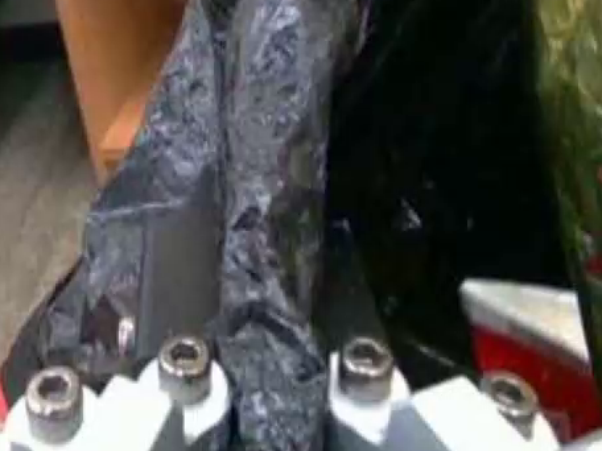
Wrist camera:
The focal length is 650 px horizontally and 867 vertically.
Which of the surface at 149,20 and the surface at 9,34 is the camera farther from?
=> That would be the surface at 9,34.
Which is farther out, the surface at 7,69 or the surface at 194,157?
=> Looks like the surface at 7,69.
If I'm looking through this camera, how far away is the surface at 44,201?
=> The camera is 28.4 inches from the surface at 44,201.
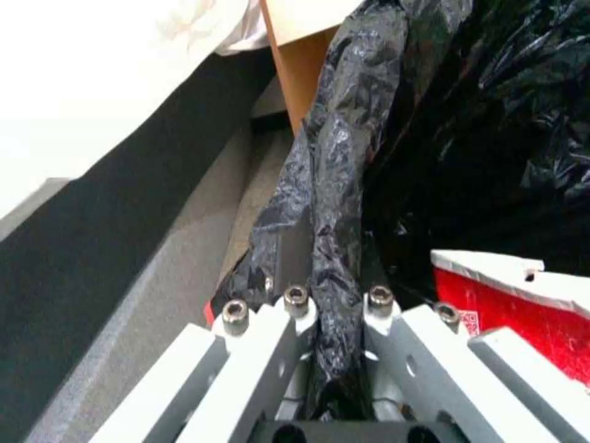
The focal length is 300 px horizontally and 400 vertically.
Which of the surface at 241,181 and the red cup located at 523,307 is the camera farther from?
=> That would be the surface at 241,181.
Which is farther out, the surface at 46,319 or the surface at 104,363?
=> Looks like the surface at 104,363.
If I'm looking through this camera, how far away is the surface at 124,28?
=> The camera is 12.1 inches from the surface at 124,28.
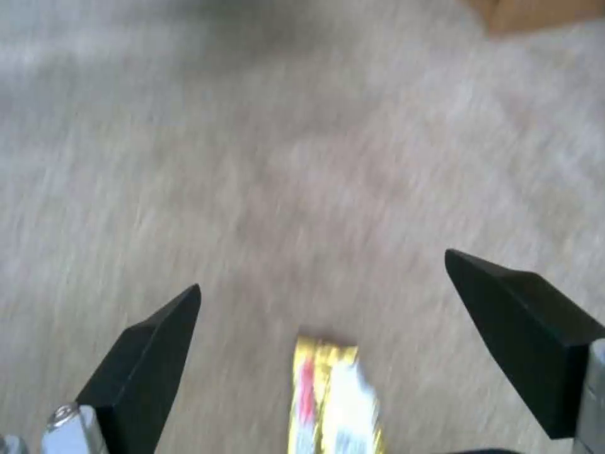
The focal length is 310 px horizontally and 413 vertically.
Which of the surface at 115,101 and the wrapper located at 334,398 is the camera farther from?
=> That would be the surface at 115,101.
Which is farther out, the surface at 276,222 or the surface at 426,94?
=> Looks like the surface at 426,94.
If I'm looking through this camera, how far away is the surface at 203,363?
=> The camera is 9.1 inches from the surface at 203,363.
